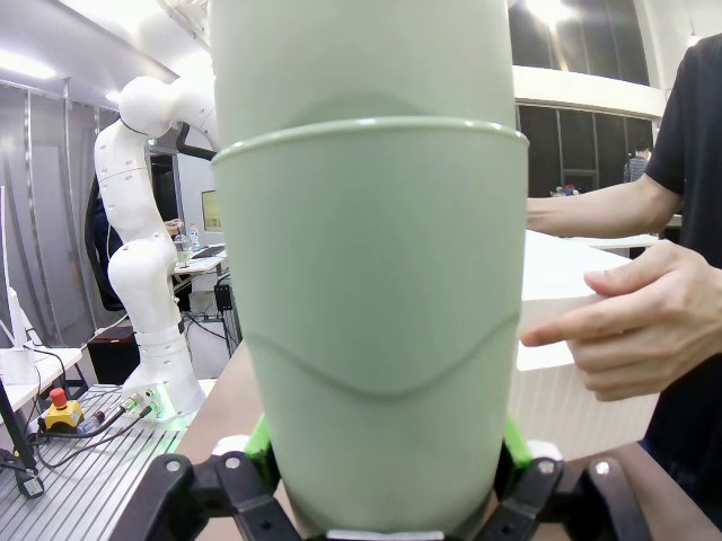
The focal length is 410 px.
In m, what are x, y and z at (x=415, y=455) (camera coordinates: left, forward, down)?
(-0.014, 0.081, 0.037)

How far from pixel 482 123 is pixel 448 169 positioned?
11 mm

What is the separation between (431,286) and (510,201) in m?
0.023

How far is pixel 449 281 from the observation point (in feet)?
0.232

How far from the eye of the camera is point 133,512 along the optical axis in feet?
0.254

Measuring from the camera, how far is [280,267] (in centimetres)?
7.2

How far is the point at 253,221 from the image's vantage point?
0.237 ft

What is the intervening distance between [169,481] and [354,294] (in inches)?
2.67

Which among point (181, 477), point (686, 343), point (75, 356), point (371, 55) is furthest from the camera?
point (75, 356)

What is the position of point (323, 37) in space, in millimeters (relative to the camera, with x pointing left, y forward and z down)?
(5, 61, -41)

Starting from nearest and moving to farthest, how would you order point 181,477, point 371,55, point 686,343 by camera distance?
point 371,55 → point 181,477 → point 686,343

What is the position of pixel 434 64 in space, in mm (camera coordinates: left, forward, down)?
(-14, 63, -37)

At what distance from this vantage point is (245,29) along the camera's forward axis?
0.215 ft

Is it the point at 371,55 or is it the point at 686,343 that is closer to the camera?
the point at 371,55

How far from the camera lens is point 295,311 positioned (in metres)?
0.074

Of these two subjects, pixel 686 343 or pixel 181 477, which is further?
pixel 686 343

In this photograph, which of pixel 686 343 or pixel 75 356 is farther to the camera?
pixel 75 356

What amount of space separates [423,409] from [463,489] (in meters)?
0.031

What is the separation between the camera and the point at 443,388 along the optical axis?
7.8 cm

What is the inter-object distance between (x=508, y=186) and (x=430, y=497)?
70 millimetres

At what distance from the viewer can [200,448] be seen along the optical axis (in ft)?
1.773

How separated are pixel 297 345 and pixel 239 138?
0.041 metres

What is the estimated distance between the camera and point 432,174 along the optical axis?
66 mm
